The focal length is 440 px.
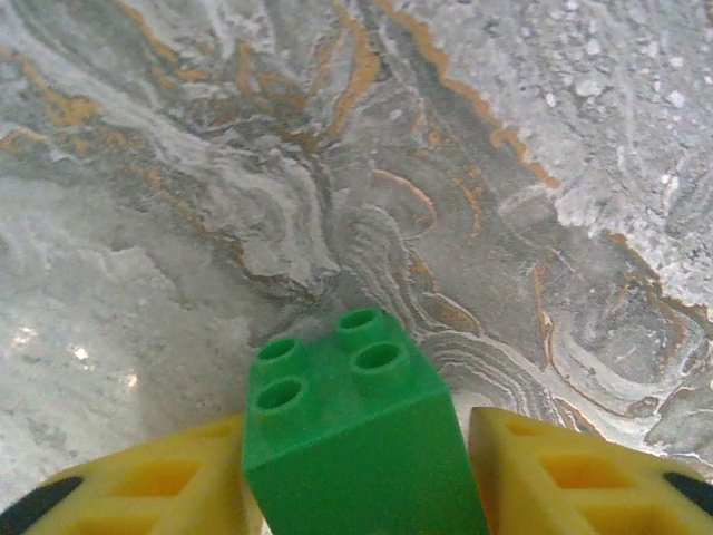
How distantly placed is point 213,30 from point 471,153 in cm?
5.3

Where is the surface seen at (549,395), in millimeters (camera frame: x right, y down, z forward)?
(47, 32, 108)

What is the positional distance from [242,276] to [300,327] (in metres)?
0.016

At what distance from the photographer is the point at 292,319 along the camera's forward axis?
0.292 feet

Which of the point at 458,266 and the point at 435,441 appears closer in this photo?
the point at 435,441

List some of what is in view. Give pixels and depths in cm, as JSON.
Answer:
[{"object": "green lego", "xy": [340, 395], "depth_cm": 7.1}]

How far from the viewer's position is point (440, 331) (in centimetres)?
9.7

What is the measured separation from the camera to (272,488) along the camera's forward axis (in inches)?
2.54

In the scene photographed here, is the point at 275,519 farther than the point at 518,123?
No

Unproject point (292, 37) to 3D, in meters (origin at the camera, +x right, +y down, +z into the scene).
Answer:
(-0.012, -0.040, 0.076)

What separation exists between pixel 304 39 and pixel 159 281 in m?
0.051

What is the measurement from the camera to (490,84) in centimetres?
8.6

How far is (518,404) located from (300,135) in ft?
0.265

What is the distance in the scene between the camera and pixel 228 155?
0.258 ft

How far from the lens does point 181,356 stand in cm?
8.6

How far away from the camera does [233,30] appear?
74 mm

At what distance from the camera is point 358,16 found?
0.255ft
